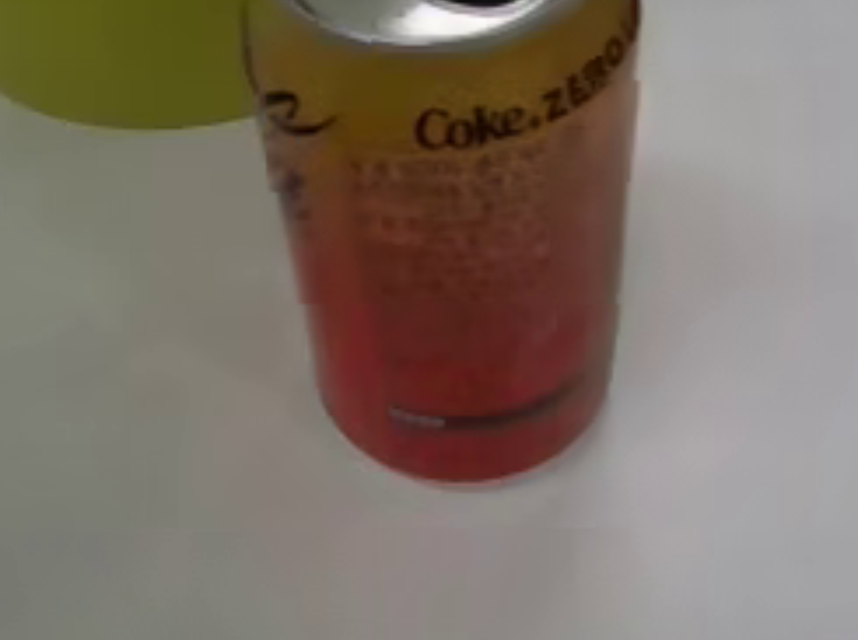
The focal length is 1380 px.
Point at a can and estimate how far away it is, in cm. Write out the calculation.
Pixel: (450, 187)
Opposite edges: (264, 153), (632, 153)
Size in pixels = 632 - 264 = 368 px
Physical size ≈ 6.2 cm
Depth = focal length · physical size / size in pixels = 1380 · 6.2 / 368 = 23.2 cm
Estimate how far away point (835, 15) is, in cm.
36.7
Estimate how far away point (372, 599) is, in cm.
28.0
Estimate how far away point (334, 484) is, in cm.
29.7
